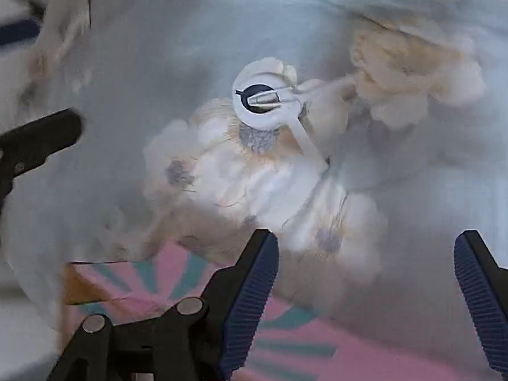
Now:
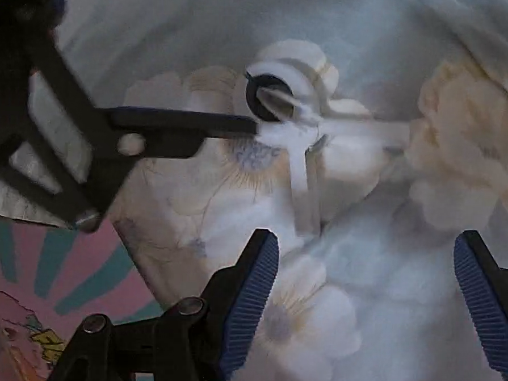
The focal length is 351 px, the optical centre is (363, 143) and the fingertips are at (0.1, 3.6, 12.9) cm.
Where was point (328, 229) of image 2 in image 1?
[332, 160]
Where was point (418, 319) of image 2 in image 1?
[415, 186]
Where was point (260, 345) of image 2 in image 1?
[323, 262]
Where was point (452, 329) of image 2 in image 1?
[440, 183]
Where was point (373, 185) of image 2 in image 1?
[347, 121]
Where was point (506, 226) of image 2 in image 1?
[439, 108]
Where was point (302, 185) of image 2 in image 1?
[305, 140]
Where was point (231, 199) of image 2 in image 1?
[260, 177]
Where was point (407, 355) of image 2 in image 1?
[420, 212]
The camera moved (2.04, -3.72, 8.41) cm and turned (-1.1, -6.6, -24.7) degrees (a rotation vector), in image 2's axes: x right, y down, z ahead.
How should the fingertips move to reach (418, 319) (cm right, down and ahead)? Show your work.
Same point in image 1: (415, 186)
Lens distortion: too large to triangulate
Estimated depth ≈ 14.3 cm
Right of the camera ≈ 2.5 cm
Down from the camera ≈ 7.9 cm
From the fingertips = (right, down, depth) - fingertips = (2.5, 7.9, 14.3) - (0.1, 3.6, 12.9) = (2.4, 4.3, 1.4) cm
Would the fingertips close on that exact spot? no
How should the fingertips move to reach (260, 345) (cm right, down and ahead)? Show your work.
Same point in image 1: (323, 262)
Lens distortion: too large to triangulate
Estimated depth ≈ 14.5 cm
Right of the camera ≈ -5.0 cm
Down from the camera ≈ 9.8 cm
From the fingertips = (right, down, depth) - fingertips = (-5.0, 9.8, 14.5) - (0.1, 3.6, 12.9) = (-5.1, 6.2, 1.6) cm
Would the fingertips close on that exact spot? no
